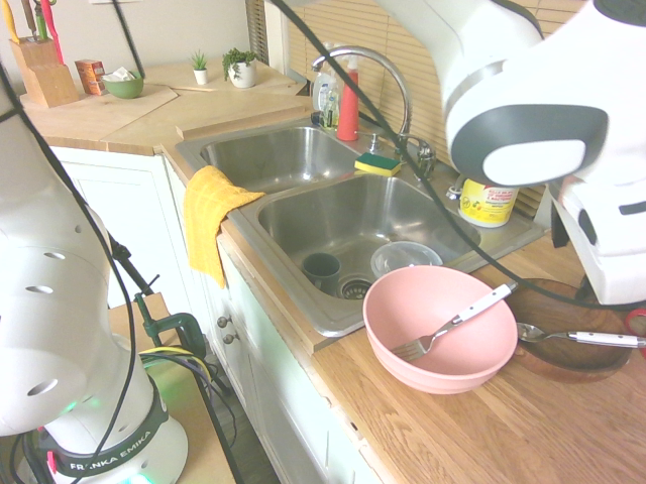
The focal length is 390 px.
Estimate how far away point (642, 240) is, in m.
0.316
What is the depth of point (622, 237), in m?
0.321
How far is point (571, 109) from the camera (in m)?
0.273
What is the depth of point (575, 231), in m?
0.414
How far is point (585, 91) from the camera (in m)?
0.269
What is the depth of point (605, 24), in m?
0.250
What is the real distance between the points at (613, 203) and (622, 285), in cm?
7.5
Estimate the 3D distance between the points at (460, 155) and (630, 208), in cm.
14.9
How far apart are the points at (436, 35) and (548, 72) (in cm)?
12.2
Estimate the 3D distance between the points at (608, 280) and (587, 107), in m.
0.161
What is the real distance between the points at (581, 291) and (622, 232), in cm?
15.2
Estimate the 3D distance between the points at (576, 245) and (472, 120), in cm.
21.9
